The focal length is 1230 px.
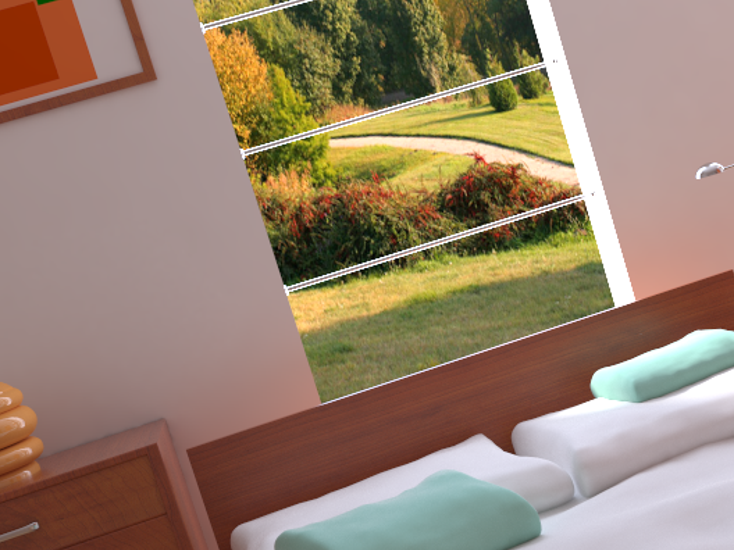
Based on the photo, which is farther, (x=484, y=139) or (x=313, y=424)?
(x=484, y=139)

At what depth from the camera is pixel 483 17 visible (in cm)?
534

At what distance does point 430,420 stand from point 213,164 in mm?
852

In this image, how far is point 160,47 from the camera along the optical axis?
315 cm

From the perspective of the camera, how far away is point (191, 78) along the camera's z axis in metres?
3.16

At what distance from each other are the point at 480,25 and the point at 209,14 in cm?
115

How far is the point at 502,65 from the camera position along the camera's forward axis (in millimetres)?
5349

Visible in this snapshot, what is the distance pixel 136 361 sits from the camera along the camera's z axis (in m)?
3.15

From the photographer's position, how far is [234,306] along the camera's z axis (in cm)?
318

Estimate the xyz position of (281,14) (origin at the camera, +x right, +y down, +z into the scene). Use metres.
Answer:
(-0.36, -1.09, 5.26)

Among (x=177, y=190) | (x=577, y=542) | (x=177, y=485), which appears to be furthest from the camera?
(x=177, y=190)

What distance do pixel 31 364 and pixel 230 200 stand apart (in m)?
0.64

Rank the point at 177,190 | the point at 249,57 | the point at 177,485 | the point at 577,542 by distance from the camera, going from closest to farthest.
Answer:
1. the point at 577,542
2. the point at 177,485
3. the point at 177,190
4. the point at 249,57

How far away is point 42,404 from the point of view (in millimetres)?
3124

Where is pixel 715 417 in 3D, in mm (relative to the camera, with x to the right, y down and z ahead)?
(714, 292, 2485)

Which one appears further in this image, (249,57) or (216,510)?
(249,57)

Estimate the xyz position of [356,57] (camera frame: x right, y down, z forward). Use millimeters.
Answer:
(-42, -926, 5307)

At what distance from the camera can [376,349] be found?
5330 mm

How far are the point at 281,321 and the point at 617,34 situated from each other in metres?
1.18

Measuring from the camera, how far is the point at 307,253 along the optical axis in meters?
5.28

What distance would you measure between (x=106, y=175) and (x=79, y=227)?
14cm

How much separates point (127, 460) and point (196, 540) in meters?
0.31

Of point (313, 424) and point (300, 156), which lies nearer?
point (313, 424)
